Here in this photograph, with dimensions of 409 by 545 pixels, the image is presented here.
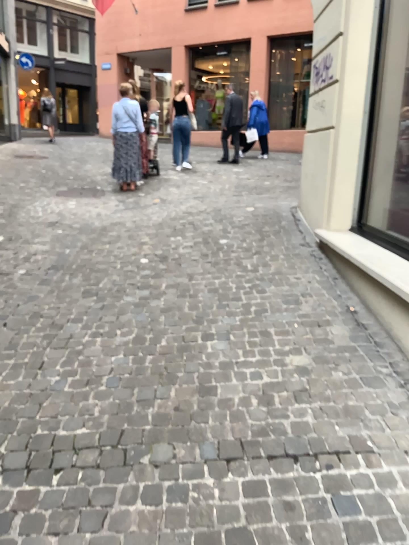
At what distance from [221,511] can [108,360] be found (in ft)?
3.83

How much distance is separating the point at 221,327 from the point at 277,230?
2.15 m

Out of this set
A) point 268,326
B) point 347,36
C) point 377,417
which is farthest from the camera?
point 347,36

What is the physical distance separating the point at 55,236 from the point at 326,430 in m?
3.73

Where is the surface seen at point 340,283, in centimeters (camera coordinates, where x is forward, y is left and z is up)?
(343, -103, -12)

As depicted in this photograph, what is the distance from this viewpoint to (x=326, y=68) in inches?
165

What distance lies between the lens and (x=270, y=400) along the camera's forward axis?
2.16 m

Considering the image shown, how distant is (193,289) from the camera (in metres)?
3.41

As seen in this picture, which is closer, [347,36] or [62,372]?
[62,372]

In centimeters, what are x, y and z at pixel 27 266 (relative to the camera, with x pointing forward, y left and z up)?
(403, 155, 0)

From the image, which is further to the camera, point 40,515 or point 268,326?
point 268,326

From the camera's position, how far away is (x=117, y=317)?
3.04 metres

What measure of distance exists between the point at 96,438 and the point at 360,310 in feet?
6.13

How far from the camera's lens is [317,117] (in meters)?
4.39

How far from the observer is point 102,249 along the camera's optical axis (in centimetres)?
444

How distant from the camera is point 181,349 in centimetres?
262

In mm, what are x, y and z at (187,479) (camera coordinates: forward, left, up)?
(1730, 61, -805)

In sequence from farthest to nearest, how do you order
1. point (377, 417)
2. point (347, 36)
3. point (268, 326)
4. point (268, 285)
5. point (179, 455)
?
1. point (347, 36)
2. point (268, 285)
3. point (268, 326)
4. point (377, 417)
5. point (179, 455)

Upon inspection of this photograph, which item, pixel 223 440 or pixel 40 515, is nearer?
pixel 40 515

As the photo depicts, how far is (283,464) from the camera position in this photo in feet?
5.88

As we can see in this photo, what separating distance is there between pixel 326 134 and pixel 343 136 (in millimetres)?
327

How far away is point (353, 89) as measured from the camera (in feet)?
12.5

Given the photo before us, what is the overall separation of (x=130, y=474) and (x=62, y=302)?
1.79 m
